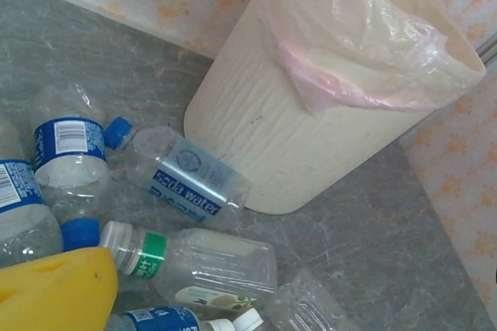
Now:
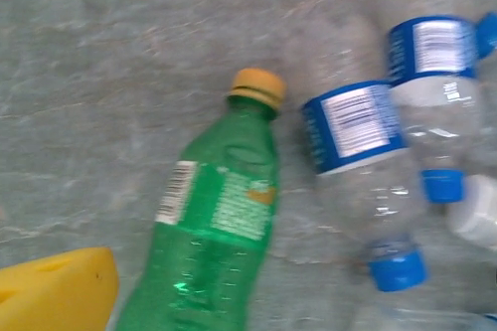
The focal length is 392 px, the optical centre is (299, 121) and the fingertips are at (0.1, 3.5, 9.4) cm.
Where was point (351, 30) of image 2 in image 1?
out of view
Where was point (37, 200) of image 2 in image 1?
out of view
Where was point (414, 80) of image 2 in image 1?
[52, 160]
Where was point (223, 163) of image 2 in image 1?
out of view
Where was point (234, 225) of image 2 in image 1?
out of view
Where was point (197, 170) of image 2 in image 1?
out of view
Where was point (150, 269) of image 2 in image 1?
out of view
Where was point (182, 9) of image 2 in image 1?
out of view
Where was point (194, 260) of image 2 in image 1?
out of view
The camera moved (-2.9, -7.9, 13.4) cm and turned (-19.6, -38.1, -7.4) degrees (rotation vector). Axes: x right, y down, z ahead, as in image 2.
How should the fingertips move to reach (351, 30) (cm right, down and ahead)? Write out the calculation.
Same point in image 1: out of view, so can't triangulate
Depth by eye ≈ 22.9 cm
Right of the camera = (x - centre x) · depth / focal length = (351 - 299) · 22.9 / 392 = 3.0 cm
Down from the camera = (y - centre y) · depth / focal length = (30 - 121) · 22.9 / 392 = -5.3 cm
Offset = (right, down, depth) - fingertips = (3.0, -5.3, 22.9) - (0.1, 3.5, 9.4) = (2.9, -8.8, 13.5) cm
Between the fingers? no
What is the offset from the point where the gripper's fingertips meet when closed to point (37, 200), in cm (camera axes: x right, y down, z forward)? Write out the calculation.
Same point in image 1: out of view, so can't triangulate
Depth by eye ≈ 22.3 cm
Right of the camera ≈ -15.1 cm
Down from the camera ≈ 4.6 cm
Offset = (right, down, depth) - fingertips = (-15.1, 4.6, 22.3) - (0.1, 3.5, 9.4) = (-15.2, 1.1, 12.9) cm
Between the fingers? no
